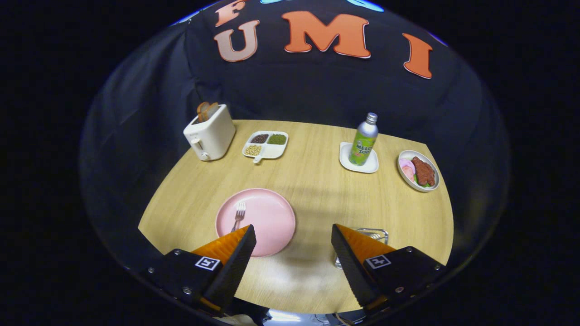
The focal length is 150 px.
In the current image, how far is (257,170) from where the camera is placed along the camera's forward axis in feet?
1.544

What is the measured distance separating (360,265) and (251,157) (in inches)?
19.67

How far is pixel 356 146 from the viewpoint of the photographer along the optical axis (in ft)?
1.332

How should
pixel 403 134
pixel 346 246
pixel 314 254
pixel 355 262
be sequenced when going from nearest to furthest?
pixel 355 262 < pixel 346 246 < pixel 314 254 < pixel 403 134

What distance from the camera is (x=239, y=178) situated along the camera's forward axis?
0.449 meters

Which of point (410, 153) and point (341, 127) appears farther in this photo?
point (341, 127)

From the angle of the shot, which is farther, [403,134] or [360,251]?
[403,134]

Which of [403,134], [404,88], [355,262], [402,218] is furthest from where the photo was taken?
[403,134]

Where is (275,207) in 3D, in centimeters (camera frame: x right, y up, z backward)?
(-4.6, -11.2, -36.9)

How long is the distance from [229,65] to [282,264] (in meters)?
0.981

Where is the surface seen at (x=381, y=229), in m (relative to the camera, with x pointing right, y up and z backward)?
(0.218, -0.173, -0.293)

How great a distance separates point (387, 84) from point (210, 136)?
2.427ft

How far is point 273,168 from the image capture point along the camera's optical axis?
0.475m

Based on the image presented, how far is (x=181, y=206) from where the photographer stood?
0.368m

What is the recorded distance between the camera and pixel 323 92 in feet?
1.914

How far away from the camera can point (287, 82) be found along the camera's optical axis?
0.589 meters

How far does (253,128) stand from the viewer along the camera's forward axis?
655mm

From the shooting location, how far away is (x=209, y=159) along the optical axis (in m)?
0.494

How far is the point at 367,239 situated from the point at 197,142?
0.532 m

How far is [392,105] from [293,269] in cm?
78.6

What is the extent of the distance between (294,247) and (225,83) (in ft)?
3.116

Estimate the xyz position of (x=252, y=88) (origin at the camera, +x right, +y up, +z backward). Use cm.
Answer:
(-22.2, 49.1, -66.3)

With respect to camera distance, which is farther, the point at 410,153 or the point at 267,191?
the point at 410,153
